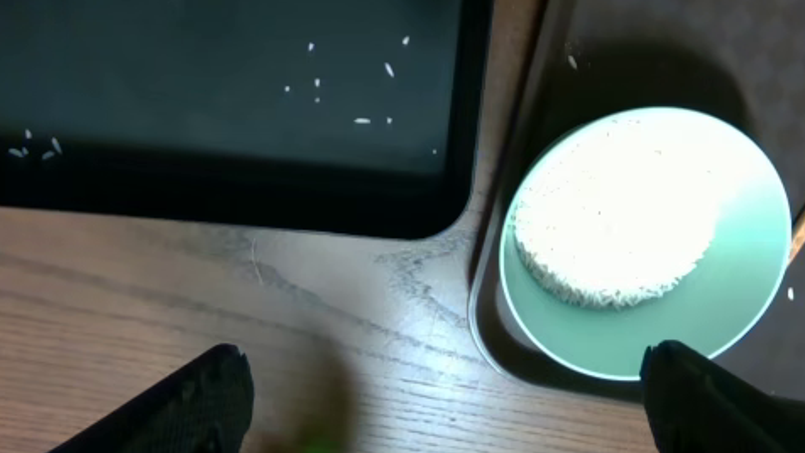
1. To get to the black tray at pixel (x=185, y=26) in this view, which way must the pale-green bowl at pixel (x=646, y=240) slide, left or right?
left
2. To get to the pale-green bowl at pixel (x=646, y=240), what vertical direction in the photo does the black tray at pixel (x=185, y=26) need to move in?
down
